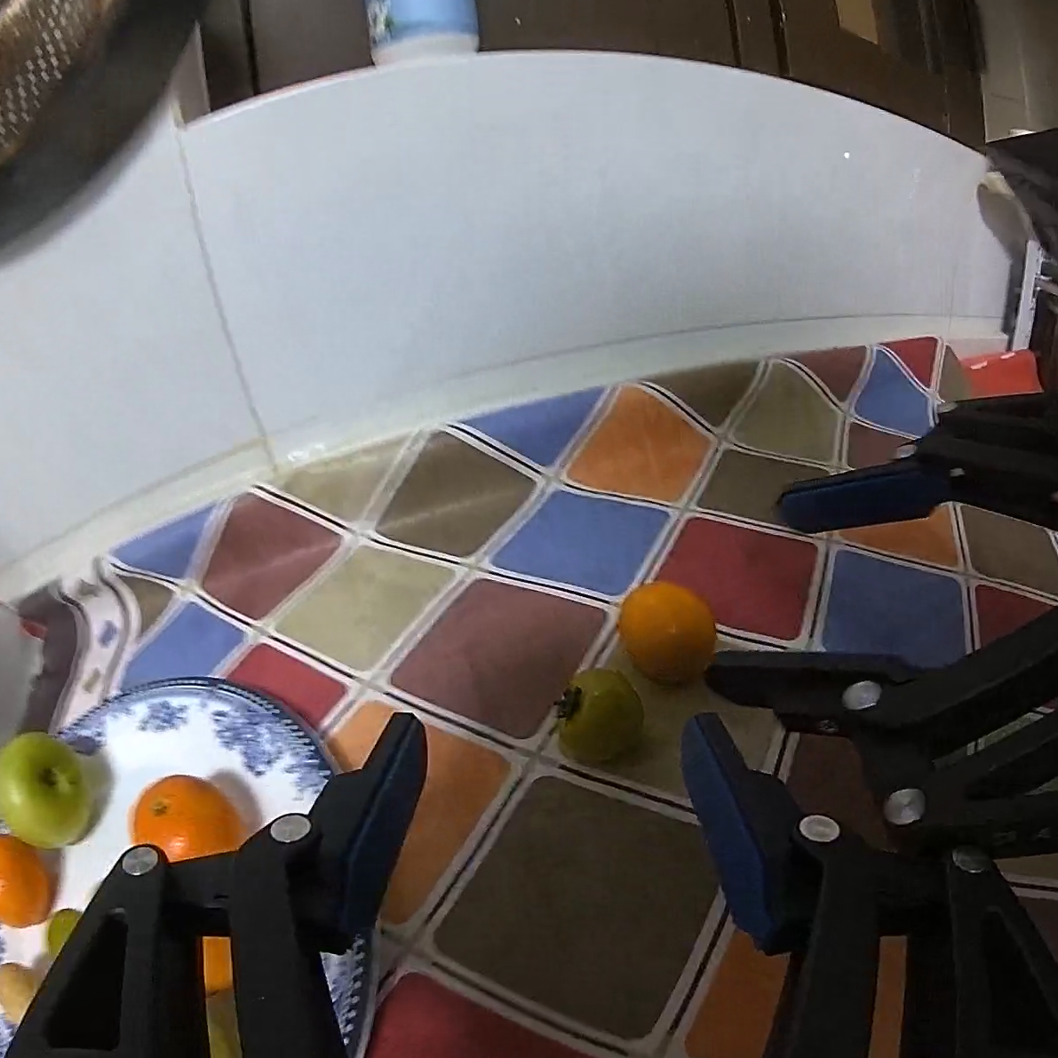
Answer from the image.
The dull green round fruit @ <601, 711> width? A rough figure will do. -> 0.03 meters
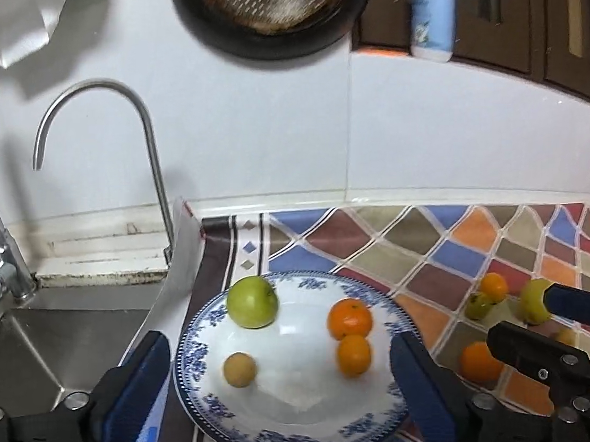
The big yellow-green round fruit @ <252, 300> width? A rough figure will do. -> 0.05 meters
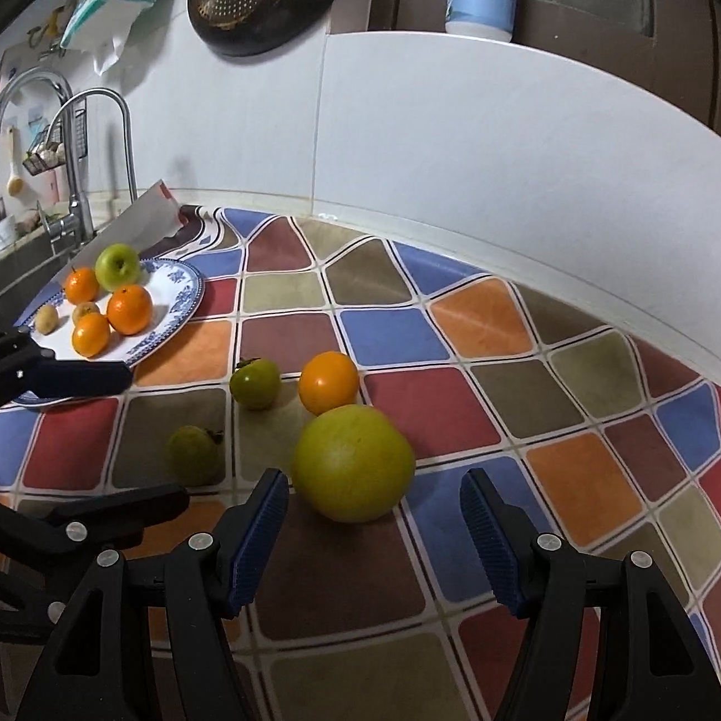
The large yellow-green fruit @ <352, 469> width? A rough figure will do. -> 0.05 meters
